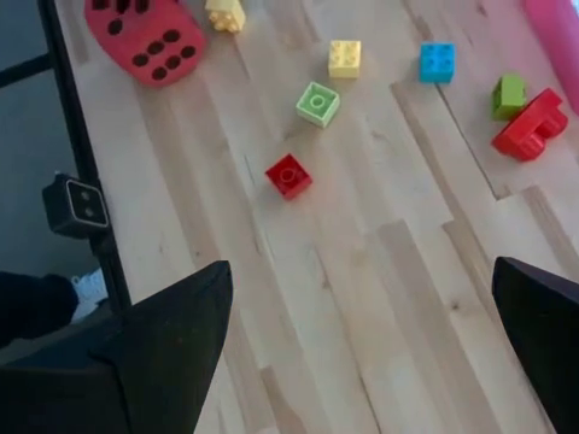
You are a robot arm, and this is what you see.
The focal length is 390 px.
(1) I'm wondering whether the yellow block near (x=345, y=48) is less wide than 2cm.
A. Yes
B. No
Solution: B
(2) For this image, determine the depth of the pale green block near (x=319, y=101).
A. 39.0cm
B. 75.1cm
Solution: A
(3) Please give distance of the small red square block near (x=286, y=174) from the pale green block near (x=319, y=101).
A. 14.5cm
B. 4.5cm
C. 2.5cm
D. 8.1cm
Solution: D
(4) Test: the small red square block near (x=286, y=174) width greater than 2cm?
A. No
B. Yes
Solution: B
